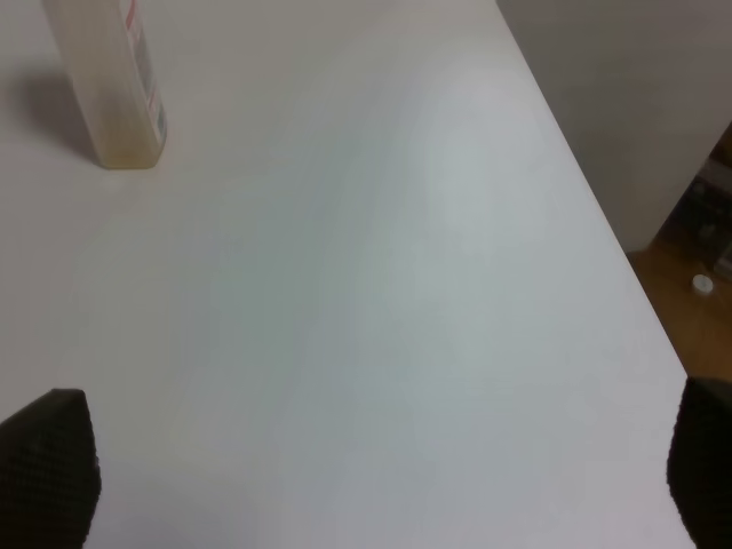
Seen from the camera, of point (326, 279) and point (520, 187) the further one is point (520, 187).
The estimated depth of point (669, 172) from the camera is 131.7cm.
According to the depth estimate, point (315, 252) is 43.7cm from the camera.
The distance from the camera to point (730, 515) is 10.7cm.
